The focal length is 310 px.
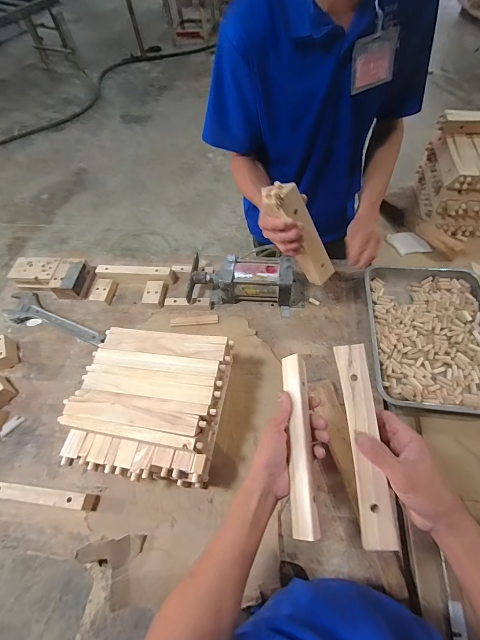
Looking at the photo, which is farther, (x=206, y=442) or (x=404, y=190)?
(x=404, y=190)

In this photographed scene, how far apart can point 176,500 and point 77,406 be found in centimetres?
26.3

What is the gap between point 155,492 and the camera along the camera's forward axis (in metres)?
0.615

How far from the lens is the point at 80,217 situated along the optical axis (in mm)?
2341

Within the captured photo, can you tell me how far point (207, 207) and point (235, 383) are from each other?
1848 millimetres

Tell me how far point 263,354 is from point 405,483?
16.70 inches

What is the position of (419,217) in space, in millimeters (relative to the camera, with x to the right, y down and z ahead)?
(564, -321, 976)

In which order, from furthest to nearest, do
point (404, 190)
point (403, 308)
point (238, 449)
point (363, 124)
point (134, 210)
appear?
1. point (134, 210)
2. point (404, 190)
3. point (403, 308)
4. point (363, 124)
5. point (238, 449)

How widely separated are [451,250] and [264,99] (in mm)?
647

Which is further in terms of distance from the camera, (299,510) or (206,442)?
(206,442)

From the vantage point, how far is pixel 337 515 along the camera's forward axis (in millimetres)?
583

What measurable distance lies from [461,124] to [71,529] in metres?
1.382

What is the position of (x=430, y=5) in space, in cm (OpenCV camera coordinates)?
(35.8, -59.3, 58.4)

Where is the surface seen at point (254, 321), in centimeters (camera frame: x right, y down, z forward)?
(3.9, 0.5, 82.0)

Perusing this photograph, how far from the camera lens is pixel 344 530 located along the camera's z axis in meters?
0.569

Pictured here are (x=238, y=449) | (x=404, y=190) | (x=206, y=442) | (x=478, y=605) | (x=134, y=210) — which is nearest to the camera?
(x=478, y=605)

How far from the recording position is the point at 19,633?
1109 millimetres

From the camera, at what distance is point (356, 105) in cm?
66.3

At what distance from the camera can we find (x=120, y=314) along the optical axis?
0.873m

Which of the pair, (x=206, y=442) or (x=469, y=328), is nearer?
(x=206, y=442)

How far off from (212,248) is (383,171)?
151.4cm

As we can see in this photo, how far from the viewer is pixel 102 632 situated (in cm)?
112.5

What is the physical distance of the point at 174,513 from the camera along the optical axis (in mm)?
597
